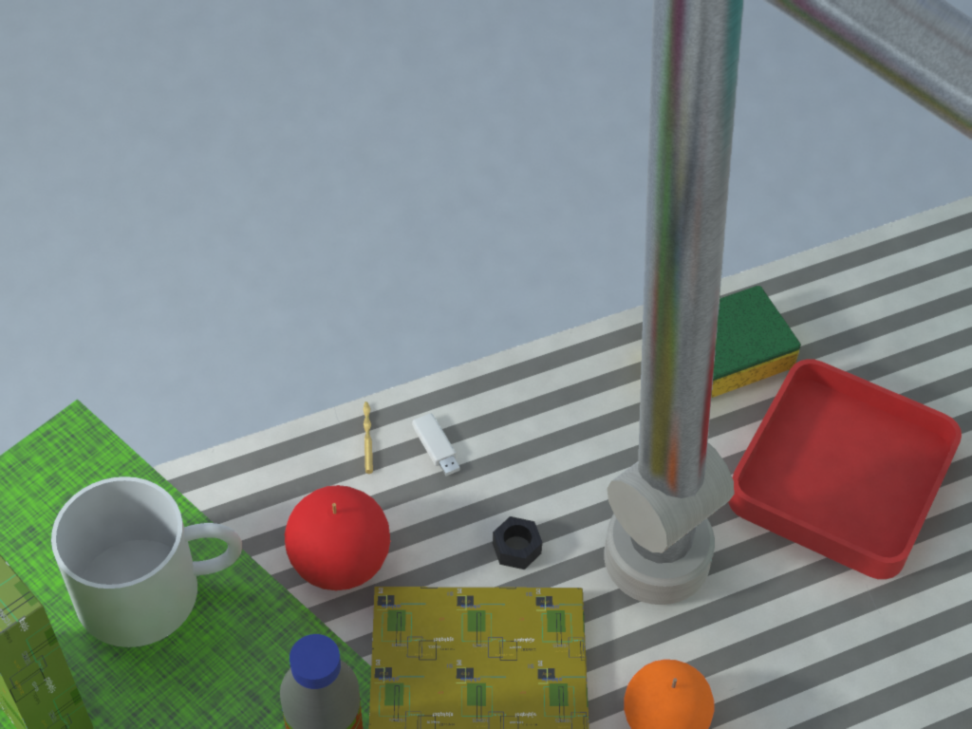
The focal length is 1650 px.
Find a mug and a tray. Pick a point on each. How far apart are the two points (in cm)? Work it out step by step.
Mug: pixel (127, 549), depth ≈ 119.8 cm
Tray: pixel (845, 468), depth ≈ 125.3 cm
Offset across the image ≈ 53.7 cm
Depth offset = 125.3 - 119.8 = 5.5 cm
Straight-line distance = √(offset across the image² + depth offset²) = √(53.7² + 5.5²) = 54.0 cm
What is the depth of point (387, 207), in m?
2.659
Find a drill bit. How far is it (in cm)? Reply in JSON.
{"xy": [367, 440], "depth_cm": 125.6}
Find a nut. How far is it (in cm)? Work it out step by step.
Pixel: (519, 531)
Edges: (512, 567), (522, 518)
Size in the image = √((522 - 512)² + (567 - 518)²) = 50 px
Real size ≈ 3.6 cm
Depth = focal length · real size / size in the image = 1650 · 3.6 / 50 = 118.8 cm
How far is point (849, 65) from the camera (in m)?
2.876
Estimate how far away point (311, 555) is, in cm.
113.9
